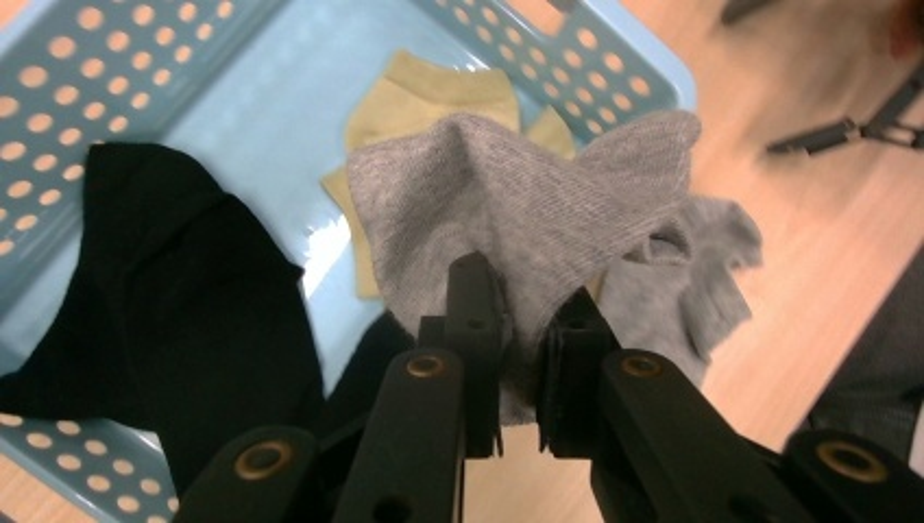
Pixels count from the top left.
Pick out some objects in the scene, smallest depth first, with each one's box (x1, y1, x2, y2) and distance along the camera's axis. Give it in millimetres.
- black cloth: [0, 144, 323, 495], 226 mm
- black cloth: [309, 312, 414, 447], 235 mm
- blue plastic basket: [0, 0, 695, 521], 247 mm
- yellow sock: [323, 50, 575, 299], 254 mm
- black cloth: [806, 248, 924, 460], 381 mm

